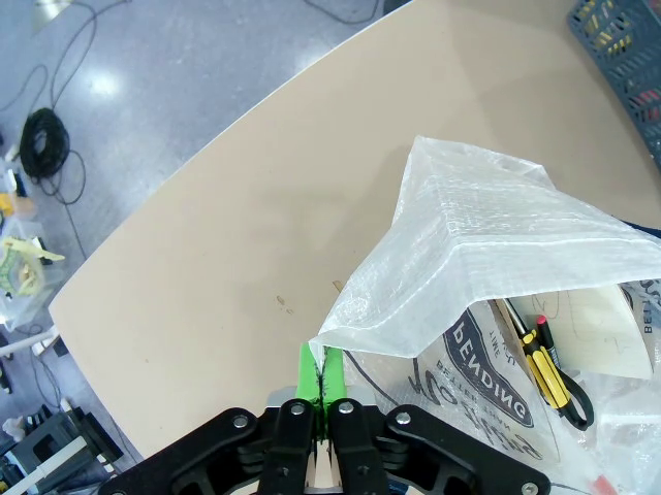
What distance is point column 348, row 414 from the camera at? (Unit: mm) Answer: 100
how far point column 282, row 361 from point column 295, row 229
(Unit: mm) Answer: 134
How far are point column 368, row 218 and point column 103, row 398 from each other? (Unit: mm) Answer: 415
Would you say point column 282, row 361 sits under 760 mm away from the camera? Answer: yes
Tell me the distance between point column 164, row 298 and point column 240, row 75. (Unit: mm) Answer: 1072
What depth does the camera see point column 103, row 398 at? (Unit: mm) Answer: 419
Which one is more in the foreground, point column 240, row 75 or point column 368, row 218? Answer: point column 368, row 218
